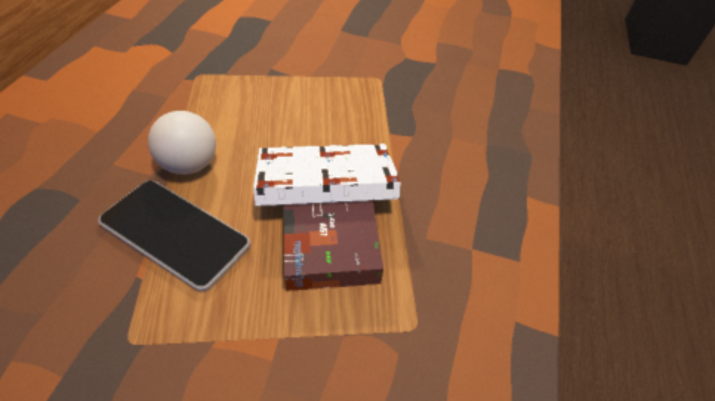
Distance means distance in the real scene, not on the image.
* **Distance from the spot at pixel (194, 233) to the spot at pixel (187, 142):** 9.1 centimeters
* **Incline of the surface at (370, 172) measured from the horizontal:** 20 degrees
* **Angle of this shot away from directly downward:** 39 degrees
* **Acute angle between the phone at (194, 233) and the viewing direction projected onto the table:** 61 degrees
